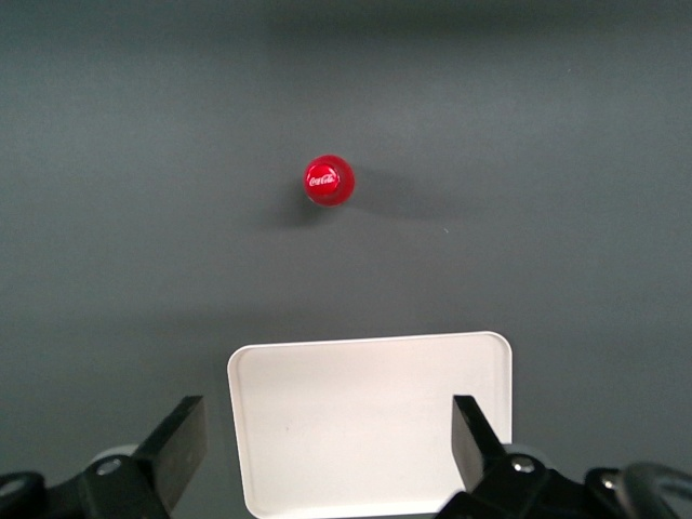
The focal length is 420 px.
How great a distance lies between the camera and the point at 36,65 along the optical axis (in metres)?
0.498

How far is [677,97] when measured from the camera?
0.503 m

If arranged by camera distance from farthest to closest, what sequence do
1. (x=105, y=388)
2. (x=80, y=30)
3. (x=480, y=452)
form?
(x=105, y=388)
(x=80, y=30)
(x=480, y=452)

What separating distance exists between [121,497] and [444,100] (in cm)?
51.0

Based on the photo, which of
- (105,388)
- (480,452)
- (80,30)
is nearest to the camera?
(480,452)

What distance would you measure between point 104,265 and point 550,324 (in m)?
0.591

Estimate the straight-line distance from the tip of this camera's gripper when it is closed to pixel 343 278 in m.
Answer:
0.386

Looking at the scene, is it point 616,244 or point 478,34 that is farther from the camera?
point 616,244

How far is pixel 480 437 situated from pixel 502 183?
46.2 cm

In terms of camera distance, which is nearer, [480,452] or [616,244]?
[480,452]

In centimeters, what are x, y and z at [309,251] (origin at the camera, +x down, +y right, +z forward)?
(-1.1, -5.3, 53.5)

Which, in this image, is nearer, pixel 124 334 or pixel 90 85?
pixel 90 85

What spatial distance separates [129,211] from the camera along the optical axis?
0.527 metres

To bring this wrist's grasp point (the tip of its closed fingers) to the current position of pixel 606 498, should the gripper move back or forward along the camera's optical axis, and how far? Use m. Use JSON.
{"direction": "back", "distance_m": 0.071}

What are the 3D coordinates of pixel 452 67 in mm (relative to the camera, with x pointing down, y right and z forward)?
(-232, 122, 498)

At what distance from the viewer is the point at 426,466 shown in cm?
58.0

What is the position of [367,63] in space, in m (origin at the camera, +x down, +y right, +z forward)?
(-0.236, 0.019, 0.497)

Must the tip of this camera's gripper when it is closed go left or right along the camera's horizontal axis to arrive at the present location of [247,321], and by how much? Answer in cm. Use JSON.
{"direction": "left", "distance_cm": 12.7}

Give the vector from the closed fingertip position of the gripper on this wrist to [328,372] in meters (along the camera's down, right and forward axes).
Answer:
(0.098, -0.021, 0.405)

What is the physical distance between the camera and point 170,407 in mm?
570

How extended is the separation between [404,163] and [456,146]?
6.7 cm

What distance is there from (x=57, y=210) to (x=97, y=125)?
0.120m

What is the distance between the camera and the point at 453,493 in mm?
586

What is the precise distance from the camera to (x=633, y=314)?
0.547m

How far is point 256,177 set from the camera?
51.9cm

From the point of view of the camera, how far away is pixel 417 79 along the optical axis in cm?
50.0

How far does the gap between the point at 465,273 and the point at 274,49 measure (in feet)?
1.190
